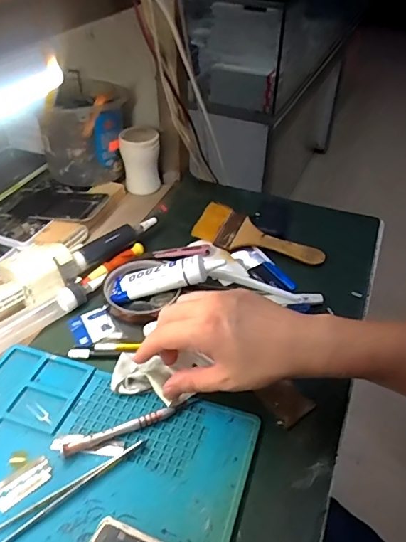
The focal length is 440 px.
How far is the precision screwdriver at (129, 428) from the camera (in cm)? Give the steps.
Edge pixels: (61, 452), (180, 408)
Physical size across the view ≈ 10.5 cm
Apparent size = √((180 - 61)² + (452 - 408)²) = 127 px
Distance = focal length × physical size / apparent size = 440 × 10.5 / 127 = 36.4 cm
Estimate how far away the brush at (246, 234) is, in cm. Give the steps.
Edge pixels: (200, 215), (322, 264)
Physical size across the view ≈ 16.4 cm
Apparent size = √((322 - 200)² + (264 - 215)²) = 131 px
Distance = focal length × physical size / apparent size = 440 × 16.4 / 131 = 55.1 cm
